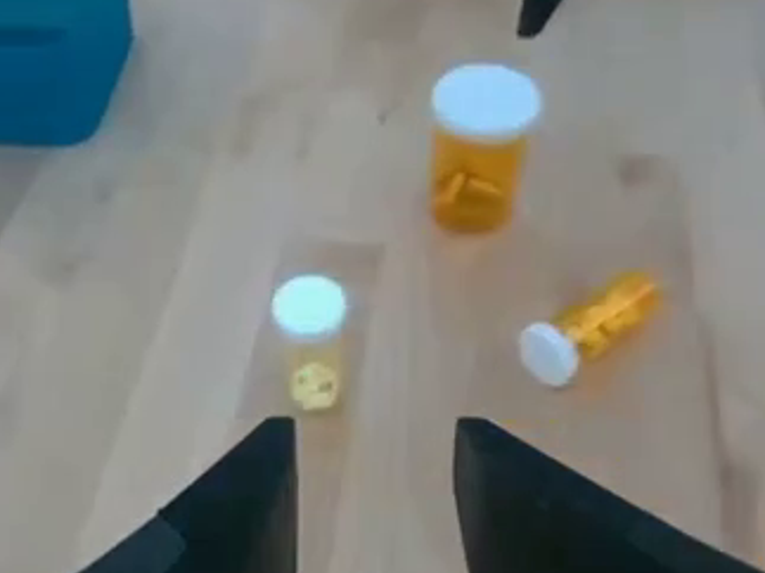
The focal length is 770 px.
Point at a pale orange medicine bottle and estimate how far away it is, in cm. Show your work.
Location: (484, 100)
Edges: (486, 65), (486, 230)
Size in pixels = 230 − 65 = 165 px
True size ≈ 7.4 cm
Distance from the camera = focal length × true size / size in pixels = 770 × 7.4 / 165 = 34.5 cm
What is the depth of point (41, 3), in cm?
46.4
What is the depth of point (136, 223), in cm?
37.9
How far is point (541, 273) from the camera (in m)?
0.346
